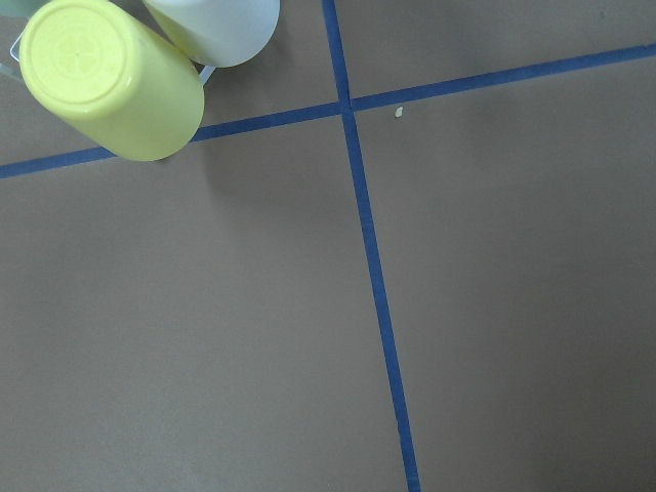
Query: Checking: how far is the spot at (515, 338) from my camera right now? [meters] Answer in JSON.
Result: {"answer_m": 0.375}
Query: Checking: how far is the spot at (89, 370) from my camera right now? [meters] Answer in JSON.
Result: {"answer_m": 0.380}
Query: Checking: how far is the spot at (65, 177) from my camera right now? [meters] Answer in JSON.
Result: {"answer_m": 0.372}
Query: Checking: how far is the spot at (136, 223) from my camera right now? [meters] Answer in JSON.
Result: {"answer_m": 0.374}
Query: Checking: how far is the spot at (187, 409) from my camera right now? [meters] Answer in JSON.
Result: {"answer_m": 0.381}
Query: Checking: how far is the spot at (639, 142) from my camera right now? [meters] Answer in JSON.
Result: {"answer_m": 0.366}
